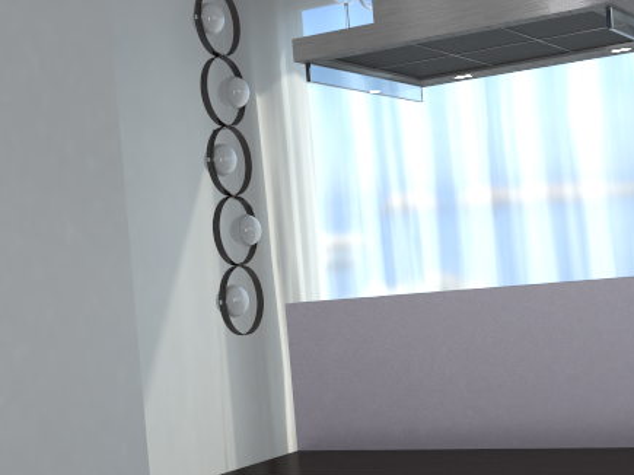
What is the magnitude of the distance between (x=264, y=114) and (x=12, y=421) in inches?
127

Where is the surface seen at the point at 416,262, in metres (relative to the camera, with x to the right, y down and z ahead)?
(0.53, 0.14, 6.96)

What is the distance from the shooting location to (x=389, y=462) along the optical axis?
11.4 ft

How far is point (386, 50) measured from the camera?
13.0ft

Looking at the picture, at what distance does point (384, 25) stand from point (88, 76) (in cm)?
169

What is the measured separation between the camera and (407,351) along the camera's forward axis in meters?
3.71

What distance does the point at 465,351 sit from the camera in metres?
3.62

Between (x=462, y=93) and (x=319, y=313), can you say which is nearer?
(x=319, y=313)

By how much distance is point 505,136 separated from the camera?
6712 millimetres

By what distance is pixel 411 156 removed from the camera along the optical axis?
6952 mm

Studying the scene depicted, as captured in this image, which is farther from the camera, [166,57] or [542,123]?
[166,57]

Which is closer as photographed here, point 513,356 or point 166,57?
point 513,356

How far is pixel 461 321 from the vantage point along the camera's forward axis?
362cm

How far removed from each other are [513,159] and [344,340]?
122 inches

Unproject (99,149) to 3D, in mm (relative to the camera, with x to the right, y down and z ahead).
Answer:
(-859, -348, 5112)

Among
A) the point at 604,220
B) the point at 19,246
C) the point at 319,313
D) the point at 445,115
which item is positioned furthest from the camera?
the point at 445,115

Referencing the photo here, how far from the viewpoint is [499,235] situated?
6.68m

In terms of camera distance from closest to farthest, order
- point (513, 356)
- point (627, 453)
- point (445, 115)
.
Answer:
point (627, 453) < point (513, 356) < point (445, 115)

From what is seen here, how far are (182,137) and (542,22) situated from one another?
3665 mm

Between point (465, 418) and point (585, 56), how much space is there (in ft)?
4.63

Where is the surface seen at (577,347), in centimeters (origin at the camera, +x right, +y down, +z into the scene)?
(70, 29, 346)

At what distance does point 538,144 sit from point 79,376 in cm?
281

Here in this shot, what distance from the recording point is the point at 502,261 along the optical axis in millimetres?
6669
